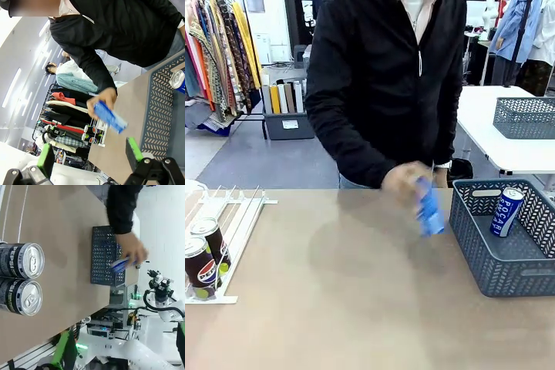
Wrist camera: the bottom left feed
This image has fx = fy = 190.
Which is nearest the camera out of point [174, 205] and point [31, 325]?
point [31, 325]
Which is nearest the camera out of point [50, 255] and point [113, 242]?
point [50, 255]
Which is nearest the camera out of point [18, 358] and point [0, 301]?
point [0, 301]
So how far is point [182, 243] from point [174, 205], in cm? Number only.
88.7
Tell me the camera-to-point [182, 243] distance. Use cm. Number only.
381.4
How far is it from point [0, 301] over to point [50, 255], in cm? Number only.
32.4
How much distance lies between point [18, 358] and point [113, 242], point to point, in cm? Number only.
62.6
